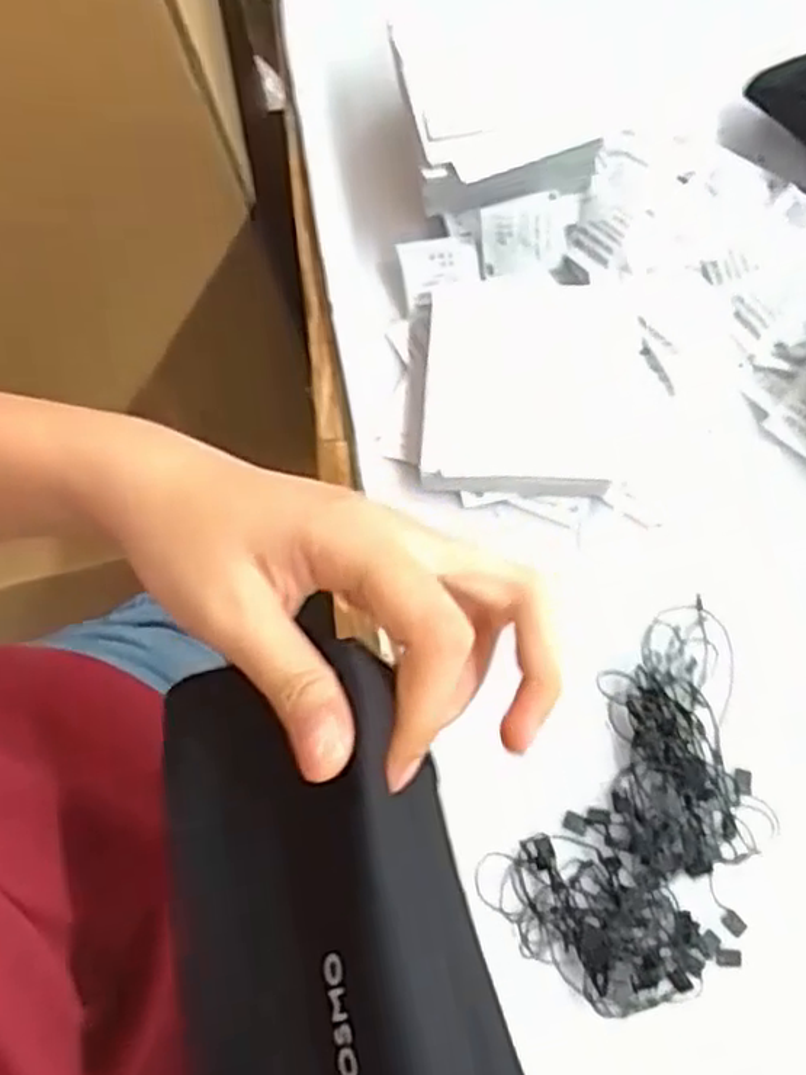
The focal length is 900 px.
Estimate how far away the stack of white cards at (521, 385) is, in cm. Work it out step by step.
Endpoints: (423, 394), (654, 396)
True span ≈ 11.3 cm
Apparent span = √((654 - 423)² + (396 - 394)²) = 231 px
Distance from the camera = focal length × true span / apparent span = 900 × 11.3 / 231 = 44.0 cm
